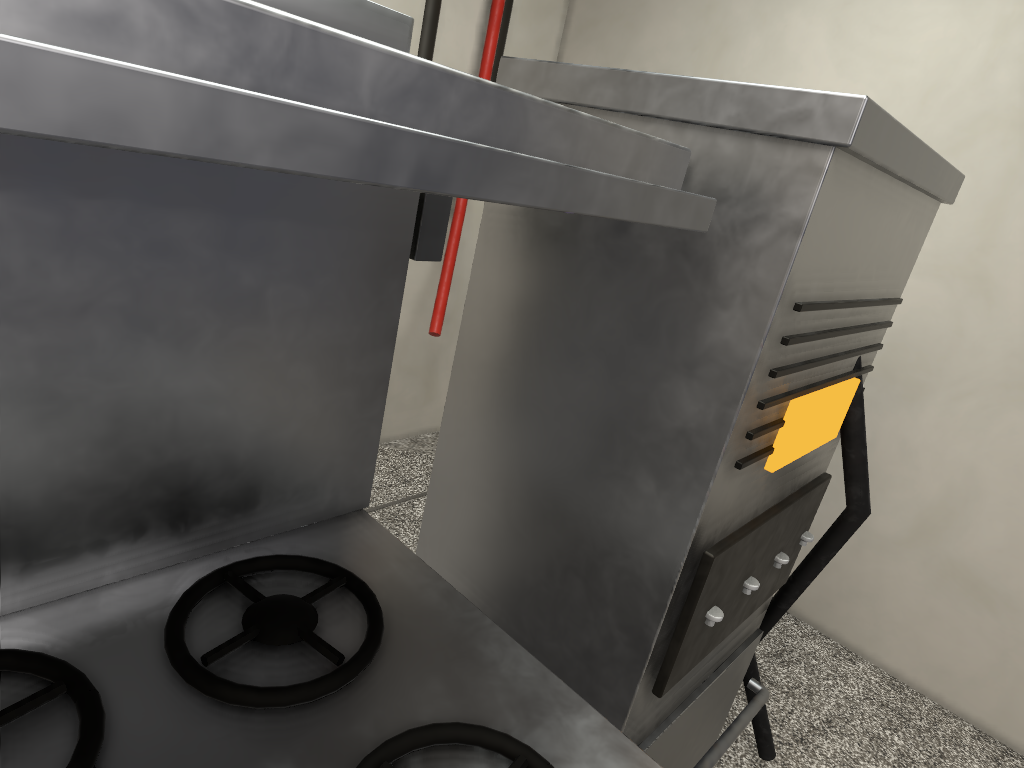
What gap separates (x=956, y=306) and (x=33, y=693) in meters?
2.584

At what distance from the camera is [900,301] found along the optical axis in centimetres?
132.3

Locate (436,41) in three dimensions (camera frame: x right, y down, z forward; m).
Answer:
(-0.310, -1.408, 2.653)

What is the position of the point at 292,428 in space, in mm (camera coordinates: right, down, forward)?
(-345, 70, 1014)

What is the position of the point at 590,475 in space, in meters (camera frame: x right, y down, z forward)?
(0.134, 0.156, 1.103)

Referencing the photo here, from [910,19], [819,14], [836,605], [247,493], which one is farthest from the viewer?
[836,605]

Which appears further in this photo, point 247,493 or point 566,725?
point 247,493

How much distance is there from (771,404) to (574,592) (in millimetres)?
480

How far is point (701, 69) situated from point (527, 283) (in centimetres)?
205.4

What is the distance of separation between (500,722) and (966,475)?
2.111 metres

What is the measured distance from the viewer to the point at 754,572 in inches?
49.90

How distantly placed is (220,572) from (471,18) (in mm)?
2568

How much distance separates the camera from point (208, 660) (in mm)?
787

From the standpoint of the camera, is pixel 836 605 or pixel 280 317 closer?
pixel 280 317

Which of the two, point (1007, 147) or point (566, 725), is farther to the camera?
point (1007, 147)

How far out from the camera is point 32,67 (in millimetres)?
276

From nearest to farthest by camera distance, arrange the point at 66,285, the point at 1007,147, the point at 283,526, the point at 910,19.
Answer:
the point at 66,285
the point at 283,526
the point at 1007,147
the point at 910,19

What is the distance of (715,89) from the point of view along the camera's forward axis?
87.7 centimetres

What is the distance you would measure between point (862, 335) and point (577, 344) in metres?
0.602

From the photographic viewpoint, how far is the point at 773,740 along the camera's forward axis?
2.020 metres

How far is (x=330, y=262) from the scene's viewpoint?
0.949 metres

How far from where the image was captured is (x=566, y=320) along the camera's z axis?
43.38 inches

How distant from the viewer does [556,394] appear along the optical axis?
113.4 centimetres
